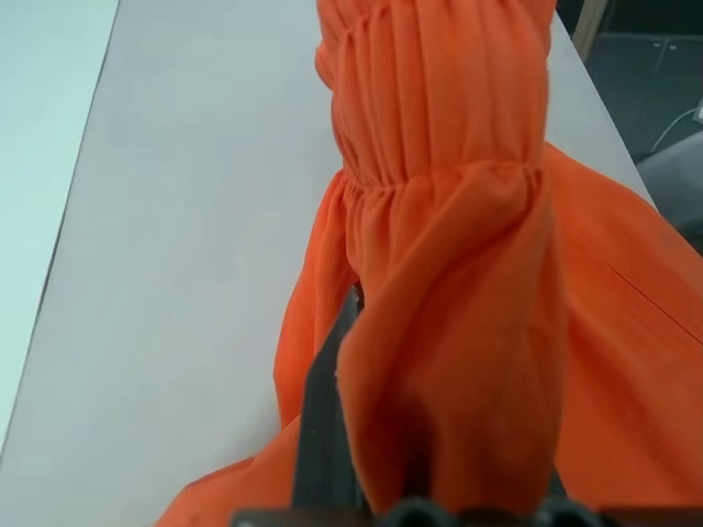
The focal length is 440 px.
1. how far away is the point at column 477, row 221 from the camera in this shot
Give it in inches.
It's about 2.8 inches away.
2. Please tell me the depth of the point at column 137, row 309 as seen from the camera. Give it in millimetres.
It's about 237 millimetres away.
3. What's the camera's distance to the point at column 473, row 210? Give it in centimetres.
Maybe 7.1 centimetres.
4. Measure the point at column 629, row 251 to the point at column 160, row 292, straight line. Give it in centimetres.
Straight line: 23.6 centimetres.
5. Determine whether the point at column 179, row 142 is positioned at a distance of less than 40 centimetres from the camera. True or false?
True.
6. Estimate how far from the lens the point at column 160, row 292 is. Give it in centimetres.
It's 24.0 centimetres away.
